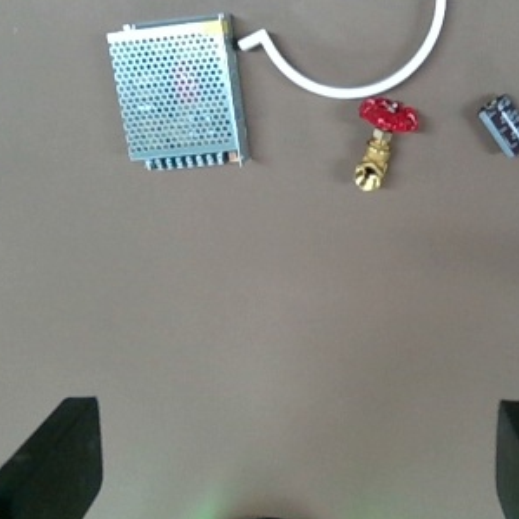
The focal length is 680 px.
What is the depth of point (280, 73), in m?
0.59
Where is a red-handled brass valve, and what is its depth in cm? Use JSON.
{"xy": [391, 118], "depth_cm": 56.5}
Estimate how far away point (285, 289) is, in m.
0.64
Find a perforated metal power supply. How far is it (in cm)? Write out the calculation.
Pixel: (174, 66)
Edge pixels: (168, 21), (187, 167)
Size in pixels = sqrt((187 - 168)**2 + (167 - 21)**2) = 147 px
Physical size ~ 12.8 cm
Depth = focal length * physical size / size in pixels = 680 * 12.8 / 147 = 59.2 cm
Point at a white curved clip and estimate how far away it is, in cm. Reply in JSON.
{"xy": [344, 92], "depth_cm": 57.4}
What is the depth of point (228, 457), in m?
0.70
